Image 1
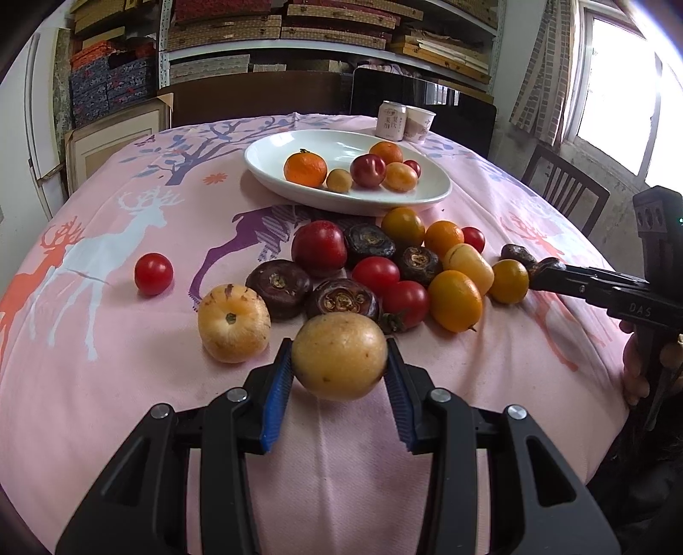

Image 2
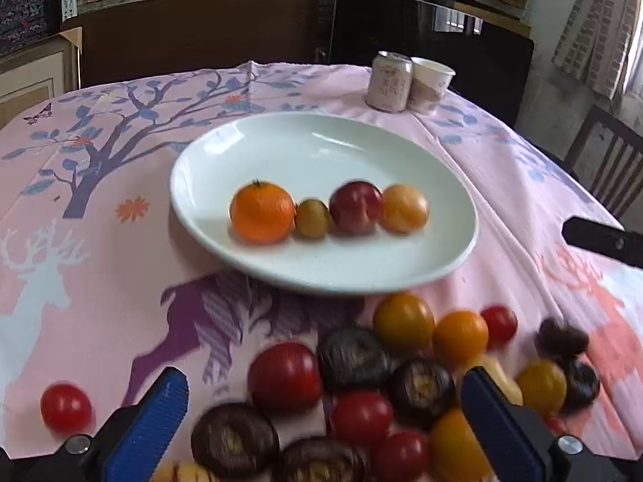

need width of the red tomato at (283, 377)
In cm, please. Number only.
3.6
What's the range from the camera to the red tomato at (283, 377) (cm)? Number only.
16.1
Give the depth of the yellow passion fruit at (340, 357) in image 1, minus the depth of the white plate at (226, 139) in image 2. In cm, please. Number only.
-22.2
